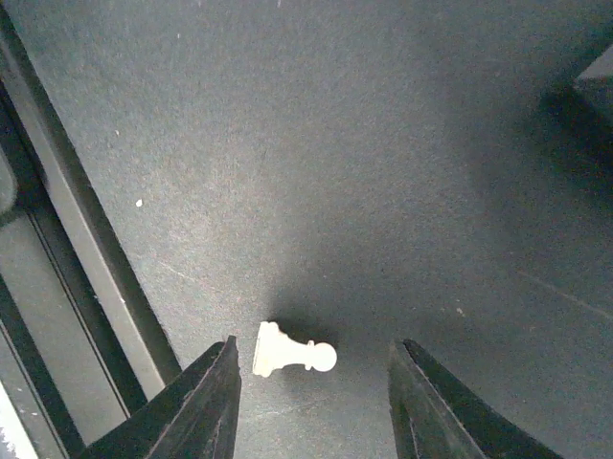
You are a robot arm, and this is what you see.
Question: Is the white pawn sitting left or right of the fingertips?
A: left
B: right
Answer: A

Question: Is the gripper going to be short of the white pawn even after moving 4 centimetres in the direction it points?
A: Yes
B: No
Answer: B

